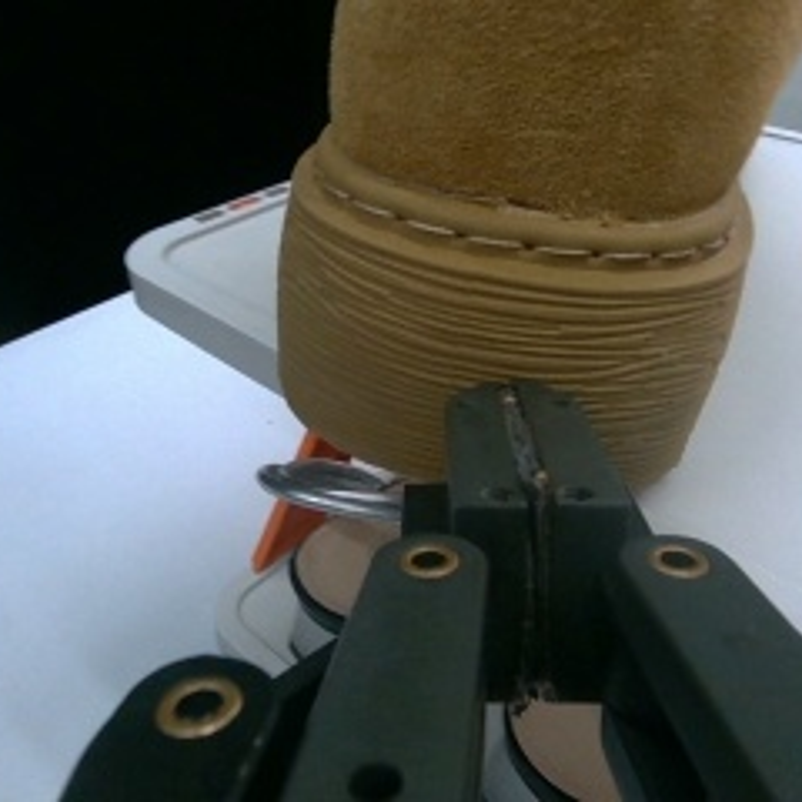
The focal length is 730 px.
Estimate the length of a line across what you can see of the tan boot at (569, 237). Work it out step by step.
True size ≈ 7.3 cm
Edge pixels: (287, 225), (751, 246)
Size in the image = sqrt((751 - 287)^2 + (246 - 225)^2) = 464 px
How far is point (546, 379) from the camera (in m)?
0.105
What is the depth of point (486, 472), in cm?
8.3
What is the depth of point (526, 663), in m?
0.080
